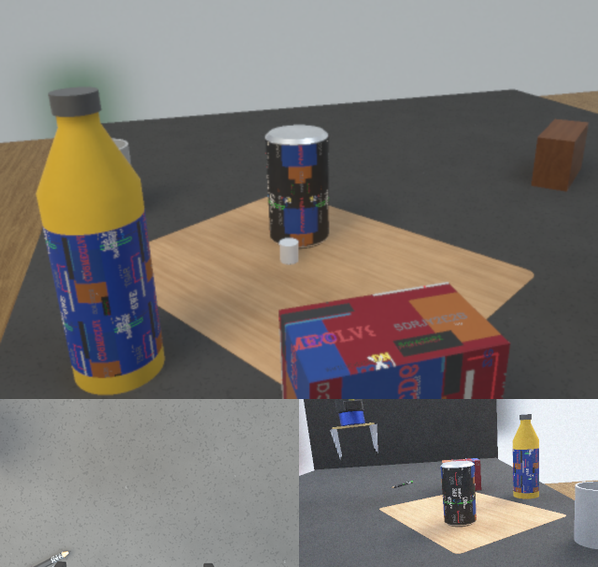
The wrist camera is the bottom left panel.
The surface at (107, 460) lies at a distance from the surface at (72, 420) of about 6.6 cm.
Measured from the camera, the surface at (107, 460) is 25.0 cm away.
From the viewpoint of this photo, the surface at (49, 435) is 24.9 cm away.
The surface at (225, 542) appears at a camera distance of 25.4 cm.
The range from the camera to the surface at (72, 420) is 24.7 cm.
In this image, the depth of the surface at (188, 512) is roughly 25.2 cm.
The estimated distance from the surface at (49, 435) to the surface at (238, 515) is 25.4 cm.
